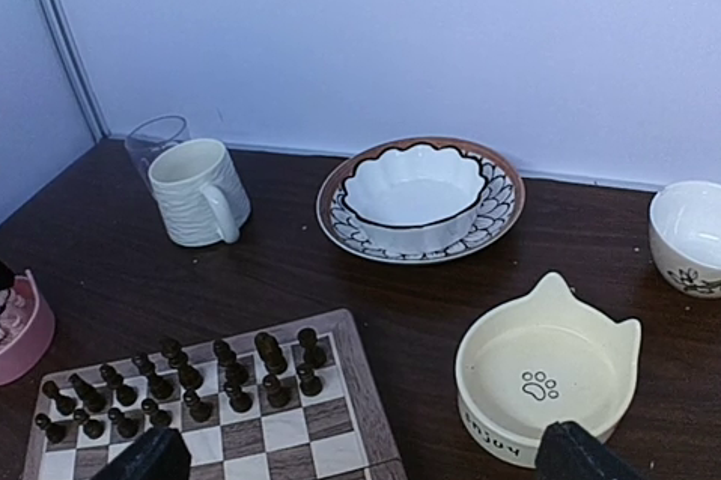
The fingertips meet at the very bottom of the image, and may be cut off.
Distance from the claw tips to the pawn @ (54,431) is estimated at 35.5 cm.
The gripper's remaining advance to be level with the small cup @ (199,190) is 39.8 cm.
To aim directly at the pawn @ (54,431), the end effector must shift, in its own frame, down.
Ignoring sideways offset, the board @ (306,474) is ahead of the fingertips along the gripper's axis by 12.9 cm.
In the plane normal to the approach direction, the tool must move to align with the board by 3.3 cm to the left and 19.9 cm down.
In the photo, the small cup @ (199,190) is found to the left of the gripper.
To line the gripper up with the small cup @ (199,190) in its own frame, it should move 16.2 cm to the left and 12.0 cm down.
